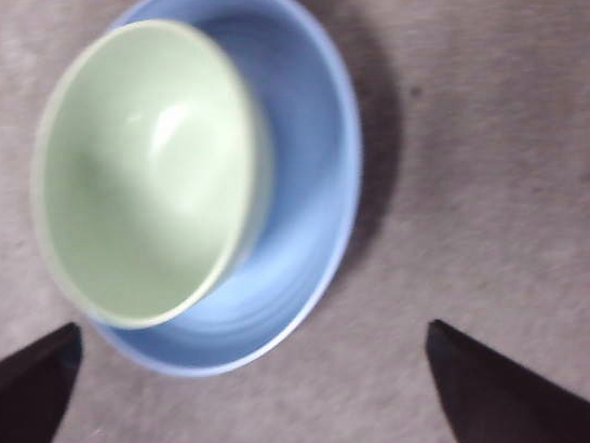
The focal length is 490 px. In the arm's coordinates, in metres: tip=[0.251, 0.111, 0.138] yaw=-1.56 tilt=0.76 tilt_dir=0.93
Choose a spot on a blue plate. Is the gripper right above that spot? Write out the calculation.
Blue plate: pixel (281, 49)
Where the gripper would land: (408, 301)
Gap right in the picture ~ -0.058 m
Gap up in the picture ~ 0.122 m
Picture right, in the arm's axes = (cos(yaw), sin(yaw)) = (cos(-1.56), sin(-1.56)) = (0.011, -1.000)
Picture up, in the arm's axes = (-sin(yaw), cos(yaw)) = (1.000, 0.011)
Move = gap right * picture right + gap up * picture up = -0.058 * (0.011, -1.000) + 0.122 * (1.000, 0.011) = (0.121, 0.059) m
Target = tip + move = (0.251, 0.111) + (0.121, 0.059) = (0.372, 0.170) m
Length of the move = sqrt(0.121**2 + 0.059**2) = 0.135 m
Lined up (within 0.02 m)? 0.135 >= 0.02, so no
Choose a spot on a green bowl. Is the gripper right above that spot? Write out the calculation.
Green bowl: pixel (151, 162)
Where the gripper would land: (408, 301)
Gap right in the picture ~ -0.144 m
Gap up in the picture ~ 0.072 m
Picture right, in the arm's axes = (cos(yaw), sin(yaw)) = (cos(-1.56), sin(-1.56)) = (0.011, -1.000)
Picture up, in the arm's axes = (-sin(yaw), cos(yaw)) = (1.000, 0.011)
Move = gap right * picture right + gap up * picture up = -0.144 * (0.011, -1.000) + 0.072 * (1.000, 0.011) = (0.070, 0.145) m
Target = tip + move = (0.251, 0.111) + (0.070, 0.145) = (0.321, 0.256) m
Length of the move = sqrt(0.070**2 + 0.145**2) = 0.161 m
Lined up (within 0.02 m)? 0.161 >= 0.02, so no
